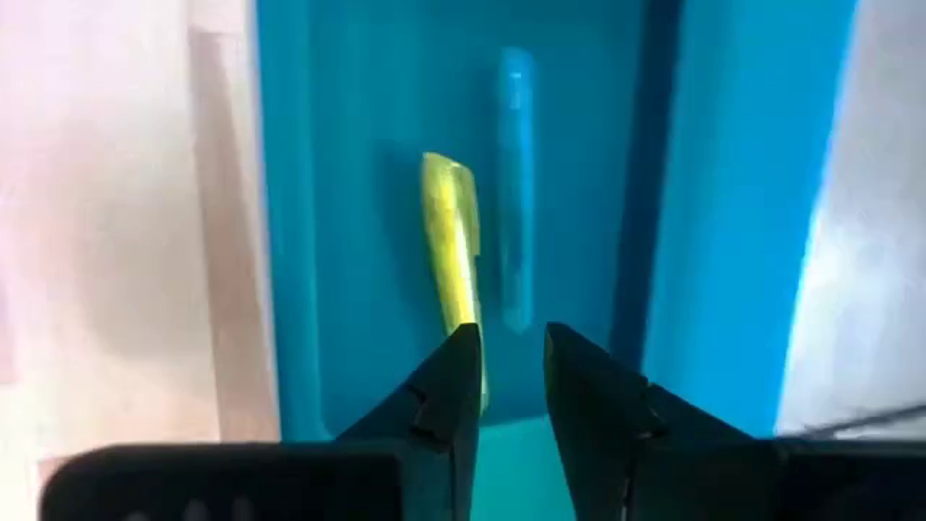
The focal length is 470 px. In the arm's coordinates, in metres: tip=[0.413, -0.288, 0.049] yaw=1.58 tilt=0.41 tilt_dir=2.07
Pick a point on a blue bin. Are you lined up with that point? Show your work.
Blue bin: pixel (363, 174)
Where the gripper would land: (452, 298)
Offset right in the image ≈ -0.025 m
Offset up in the image ≈ 0.038 m
Image right, in the arm's axes = (cos(yaw), sin(yaw)) = (cos(1.58), sin(1.58)) = (-0.009, 1.000)
Image up, in the arm's axes = (-sin(yaw), cos(yaw)) = (-1.000, -0.009)
Move = offset right · image right + offset up · image up = -0.025 · (-0.009, 1.000) + 0.038 · (-1.000, -0.009) = (-0.038, -0.025) m
Target = tip + move = (0.413, -0.288) + (-0.038, -0.025) = (0.375, -0.313) m
Length of the move = √((-0.038)² + (-0.025)²) = 0.045 m
Lined up (within 0.02 m)? 0.045 ≥ 0.02, so no
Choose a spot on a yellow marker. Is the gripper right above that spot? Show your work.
Yellow marker: pixel (452, 239)
Where the gripper would land: (452, 298)
Offset right in the image ≈ 0.000 m
Offset up in the image ≈ 0.019 m
Image right, in the arm's axes = (cos(yaw), sin(yaw)) = (cos(1.58), sin(1.58)) = (-0.009, 1.000)
Image up, in the arm's axes = (-sin(yaw), cos(yaw)) = (-1.000, -0.009)
Move = offset right · image right + offset up · image up = 0.000 · (-0.009, 1.000) + 0.019 · (-1.000, -0.009) = (-0.019, 0.000) m
Target = tip + move = (0.413, -0.288) + (-0.019, 0.000) = (0.394, -0.288) m
Length of the move = √((-0.019)² + 0.000²) = 0.019 m
Lined up (within 0.02 m)? 0.019 < 0.02, so yes
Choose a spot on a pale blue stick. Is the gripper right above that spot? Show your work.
Pale blue stick: pixel (514, 190)
Where the gripper would land: (452, 298)
Offset right in the image ≈ 0.025 m
Offset up in the image ≈ 0.034 m
Image right, in the arm's axes = (cos(yaw), sin(yaw)) = (cos(1.58), sin(1.58)) = (-0.009, 1.000)
Image up, in the arm's axes = (-sin(yaw), cos(yaw)) = (-1.000, -0.009)
Move = offset right · image right + offset up · image up = 0.025 · (-0.009, 1.000) + 0.034 · (-1.000, -0.009) = (-0.034, 0.025) m
Target = tip + move = (0.413, -0.288) + (-0.034, 0.025) = (0.379, -0.263) m
Length of the move = √((-0.034)² + 0.025²) = 0.042 m
Lined up (within 0.02 m)? 0.042 ≥ 0.02, so no
